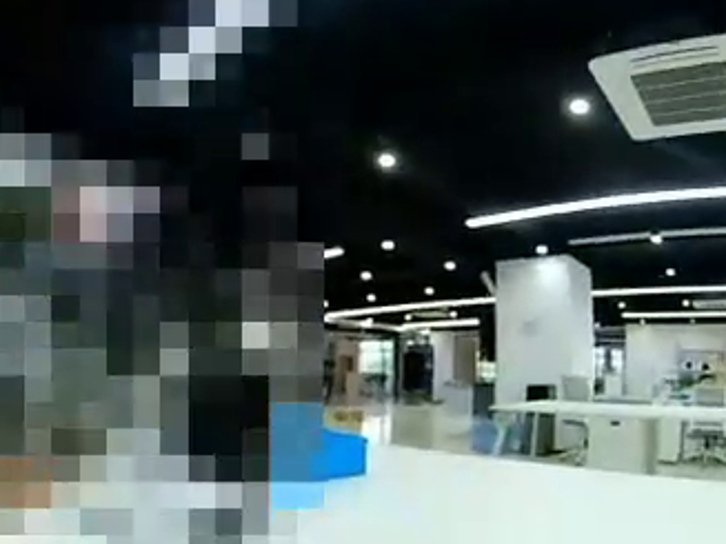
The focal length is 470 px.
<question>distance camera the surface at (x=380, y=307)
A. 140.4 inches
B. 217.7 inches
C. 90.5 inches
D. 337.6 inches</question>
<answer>B. 217.7 inches</answer>
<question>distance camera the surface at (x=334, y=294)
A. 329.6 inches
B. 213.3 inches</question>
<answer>B. 213.3 inches</answer>
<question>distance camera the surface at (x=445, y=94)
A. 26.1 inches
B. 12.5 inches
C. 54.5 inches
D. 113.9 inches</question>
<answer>D. 113.9 inches</answer>
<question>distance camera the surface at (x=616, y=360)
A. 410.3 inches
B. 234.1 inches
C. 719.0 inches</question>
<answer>B. 234.1 inches</answer>
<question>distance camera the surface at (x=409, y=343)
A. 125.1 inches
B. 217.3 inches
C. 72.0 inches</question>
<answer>B. 217.3 inches</answer>
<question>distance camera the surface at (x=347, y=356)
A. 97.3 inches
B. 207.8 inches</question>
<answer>B. 207.8 inches</answer>
